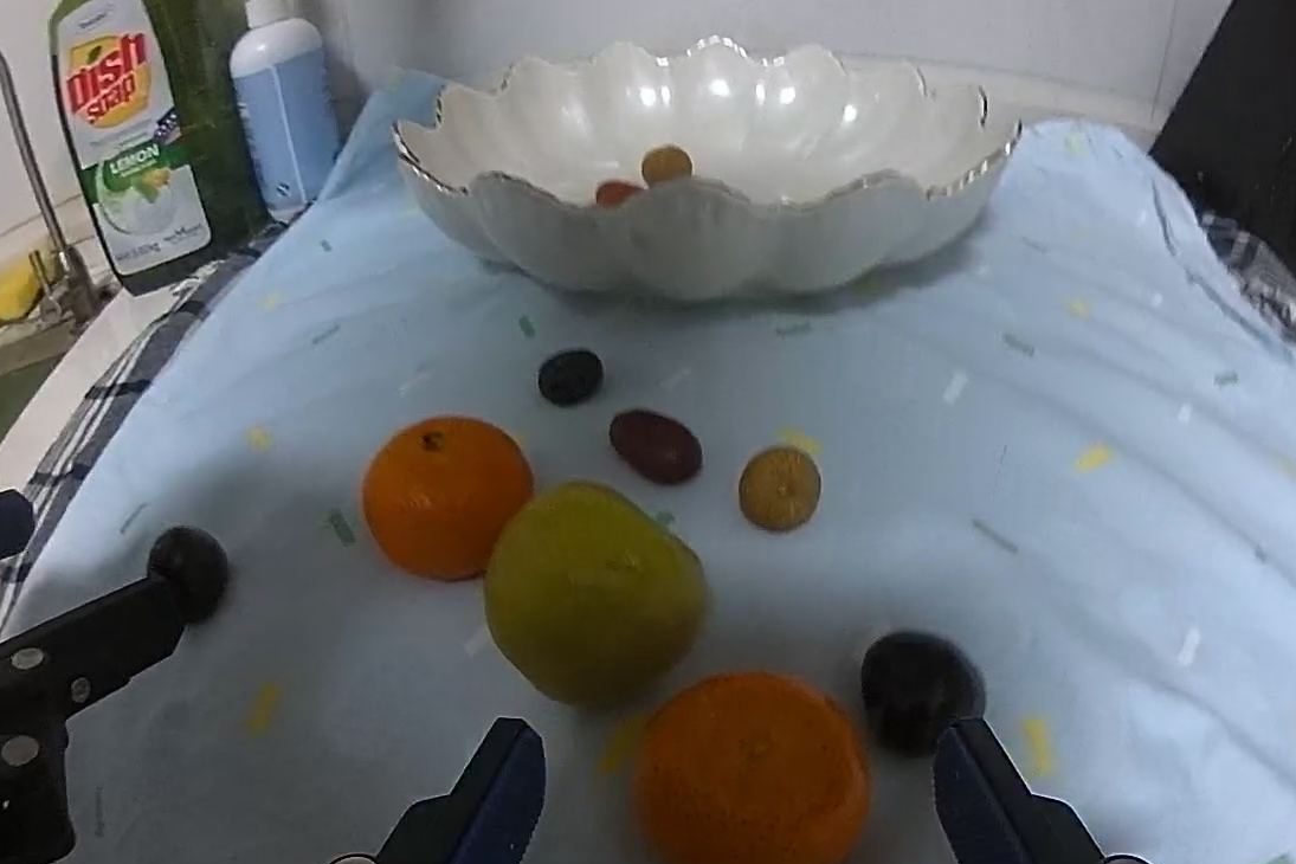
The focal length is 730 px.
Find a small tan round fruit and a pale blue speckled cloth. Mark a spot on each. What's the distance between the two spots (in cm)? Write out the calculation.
Small tan round fruit: at (778, 492), depth: about 19.2 cm
Pale blue speckled cloth: at (1087, 471), depth: about 21.7 cm
Gap across the image: about 10.3 cm
Depth gap = 21.7 - 19.2 = 2.5 cm
Distance = sqrt(gap across the image^2 + depth gap^2) = sqrt(10.3^2 + 2.5^2) = 10.6 cm
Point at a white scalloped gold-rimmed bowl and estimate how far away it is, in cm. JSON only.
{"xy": [831, 167], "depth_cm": 36.2}
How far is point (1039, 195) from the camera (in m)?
0.374
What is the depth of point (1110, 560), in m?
0.192
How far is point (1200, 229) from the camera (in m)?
0.366
